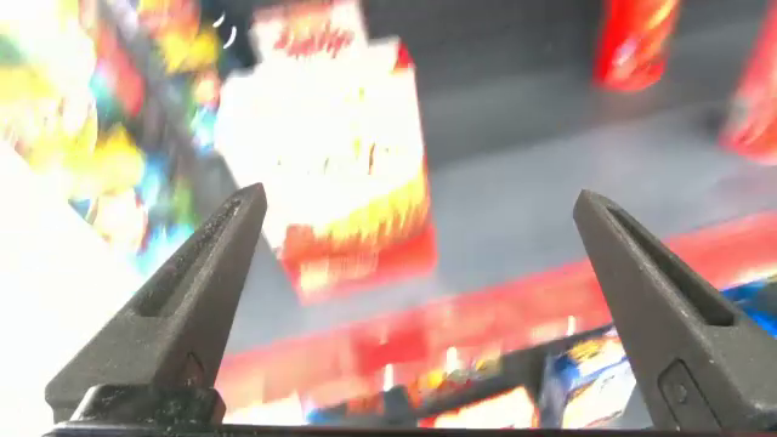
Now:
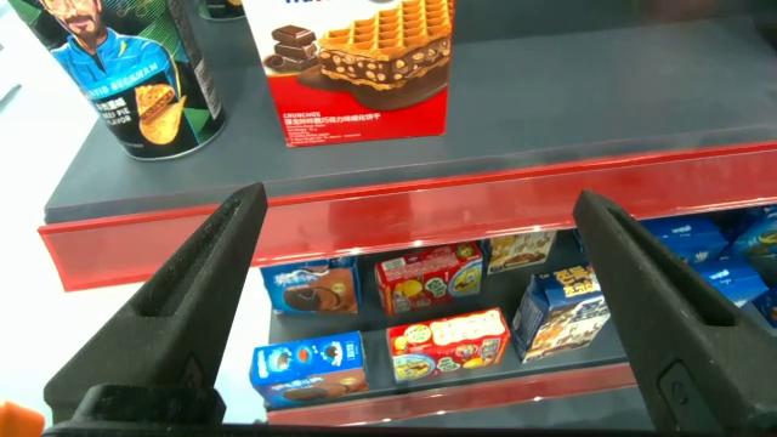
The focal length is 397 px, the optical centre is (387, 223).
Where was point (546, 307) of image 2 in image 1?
[567, 388]
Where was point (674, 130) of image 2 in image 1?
hidden
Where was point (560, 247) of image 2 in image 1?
hidden
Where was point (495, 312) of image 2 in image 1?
[521, 390]
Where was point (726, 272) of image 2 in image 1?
hidden
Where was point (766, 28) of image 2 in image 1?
[707, 119]
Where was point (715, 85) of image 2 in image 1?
[671, 183]
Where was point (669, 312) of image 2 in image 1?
on the gripper
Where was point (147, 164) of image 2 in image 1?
hidden
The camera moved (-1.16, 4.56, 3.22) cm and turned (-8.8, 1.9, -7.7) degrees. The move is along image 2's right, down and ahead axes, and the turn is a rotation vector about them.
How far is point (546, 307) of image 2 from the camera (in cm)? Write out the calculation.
Match in image 1: (567, 388)
Lens distortion: small
Without the rotation = (567, 388) rotated by (8.8, -1.9, 7.7) degrees = (524, 339)
Parallax in y = 339 - 307 = 32 px
Pixels from centre = 339 - 223 = 116 px
Depth = (focal length * move down - pixels from centre * move ahead) / parallax = (397 * 4.56 - 116 * 3.22) / 32 = (1810.32 - 373.52) / 32 = 1436.8 / 32 = 44.9 cm
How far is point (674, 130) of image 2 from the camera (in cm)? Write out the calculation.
Match in image 1: hidden, so can't triangulate
Depth by eye ≈ 23.0 cm
